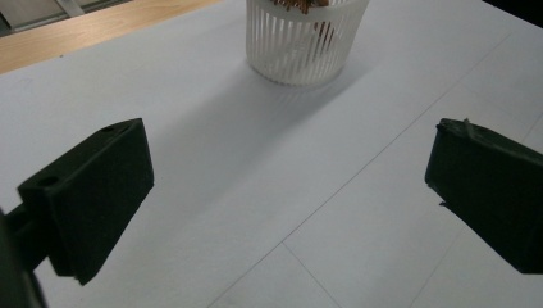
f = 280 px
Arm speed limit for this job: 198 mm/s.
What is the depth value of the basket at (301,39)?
In this image, the depth of the basket at (301,39) is roughly 25.3 cm.
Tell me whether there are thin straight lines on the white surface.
Yes, thin straight lines run across the white surface.
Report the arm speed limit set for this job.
198 mm/s
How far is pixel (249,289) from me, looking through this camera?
The camera sees pixel (249,289) at a depth of 19.1 cm.
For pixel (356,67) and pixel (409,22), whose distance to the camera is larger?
Given pixel (356,67) and pixel (409,22), the farther one from the lens is pixel (409,22).
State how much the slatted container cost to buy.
Can't tell from the photo.
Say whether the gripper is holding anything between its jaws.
No, nothing is held.
